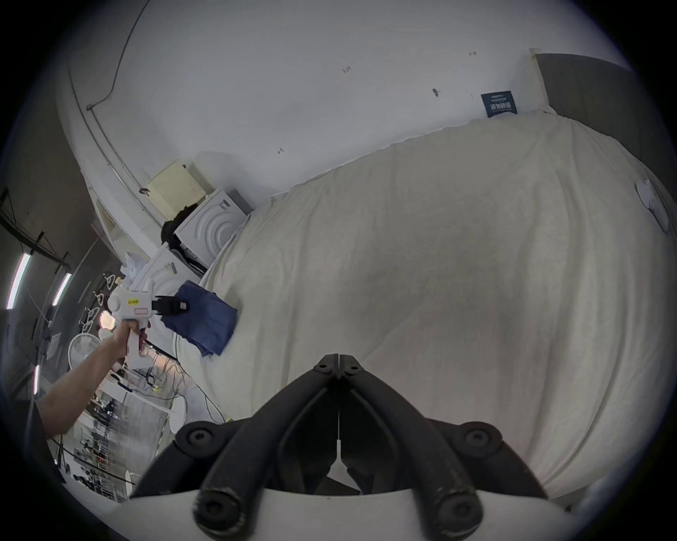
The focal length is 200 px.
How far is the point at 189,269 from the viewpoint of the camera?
1093 mm

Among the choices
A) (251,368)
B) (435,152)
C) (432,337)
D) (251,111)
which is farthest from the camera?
(251,111)

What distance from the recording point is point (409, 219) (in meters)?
0.381

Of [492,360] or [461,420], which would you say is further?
[492,360]

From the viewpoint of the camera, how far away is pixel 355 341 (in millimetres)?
279

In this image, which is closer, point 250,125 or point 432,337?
point 432,337

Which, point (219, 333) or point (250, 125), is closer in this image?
point (219, 333)

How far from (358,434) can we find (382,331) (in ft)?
0.665

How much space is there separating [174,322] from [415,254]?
2.023 ft

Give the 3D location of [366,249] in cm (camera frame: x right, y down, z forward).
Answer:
(5.6, -4.3, 39.4)

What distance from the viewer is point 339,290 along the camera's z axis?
1.189ft

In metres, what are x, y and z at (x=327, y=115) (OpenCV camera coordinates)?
(-0.060, -0.839, 0.875)

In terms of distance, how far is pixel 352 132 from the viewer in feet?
3.019

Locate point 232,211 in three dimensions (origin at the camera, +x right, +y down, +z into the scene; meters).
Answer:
(-0.843, -0.472, 1.412)

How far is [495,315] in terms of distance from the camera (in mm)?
189

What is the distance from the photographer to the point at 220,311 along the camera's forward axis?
0.478 m

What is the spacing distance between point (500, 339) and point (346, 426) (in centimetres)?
20.0

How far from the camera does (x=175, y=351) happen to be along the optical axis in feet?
2.353

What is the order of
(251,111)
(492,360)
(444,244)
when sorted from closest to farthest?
(492,360)
(444,244)
(251,111)

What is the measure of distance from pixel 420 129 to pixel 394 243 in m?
0.848

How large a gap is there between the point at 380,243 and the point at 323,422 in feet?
1.125

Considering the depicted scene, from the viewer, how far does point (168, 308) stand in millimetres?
411

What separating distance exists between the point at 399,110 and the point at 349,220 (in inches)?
29.71
